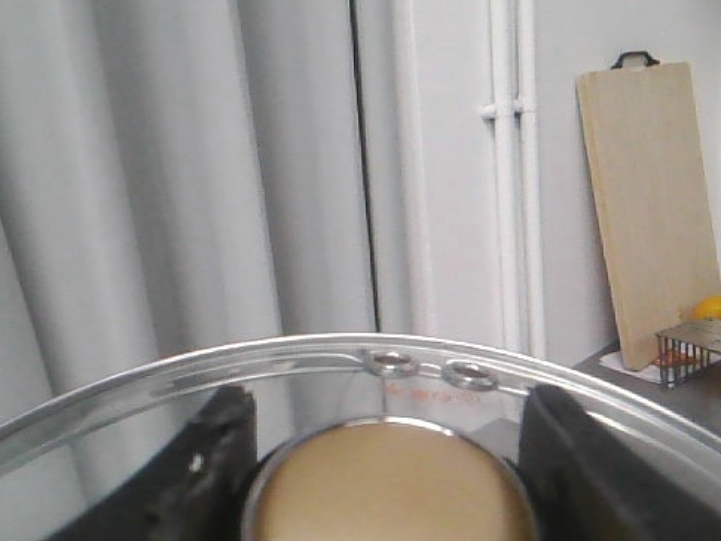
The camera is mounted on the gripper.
* **sensor-to-point (216, 504) distance:** 9.0 cm
* **depth order point (669, 251) vs point (540, 274) - farther:** point (669, 251)
* **closest to lens, the wooden cutting board at (650, 207) or point (158, 479):** point (158, 479)
